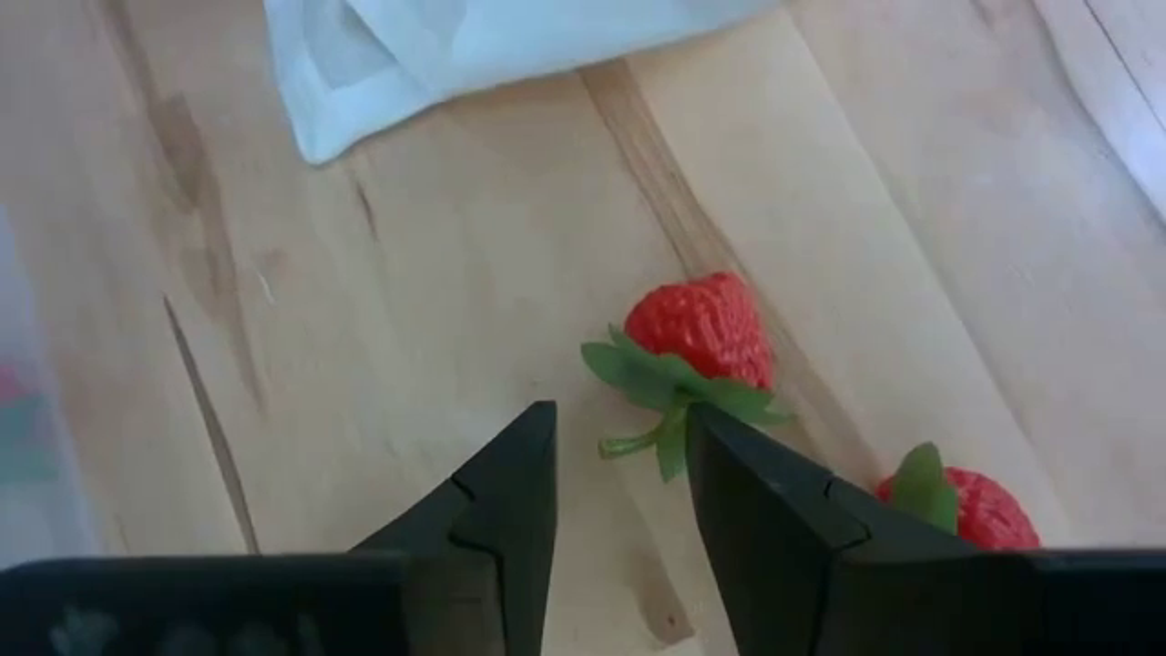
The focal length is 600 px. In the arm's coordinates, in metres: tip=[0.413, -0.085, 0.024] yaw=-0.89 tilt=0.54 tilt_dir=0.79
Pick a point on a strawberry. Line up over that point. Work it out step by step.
Strawberry: at (702, 332)
Going straight down, the gripper lands at: (635, 428)
Gap right in the image ≈ 0.014 m
Gap up in the image ≈ 0.019 m
Image right, in the arm's axes = (cos(yaw), sin(yaw)) = (cos(-0.89), sin(-0.89)) = (0.629, -0.777)
Image up, in the arm's axes = (-sin(yaw), cos(yaw)) = (0.777, 0.629)
Move = gap right * image right + gap up * image up = 0.014 * (0.629, -0.777) + 0.019 * (0.777, 0.629) = (0.024, 0.001) m
Goal = tip + move = (0.413, -0.085) + (0.024, 0.001) = (0.437, -0.084) m
Distance to move = sqrt(0.024^2 + 0.001^2) = 0.024 m
Lined up before the move (within 0.02 m)? 0.024 >= 0.02, so no
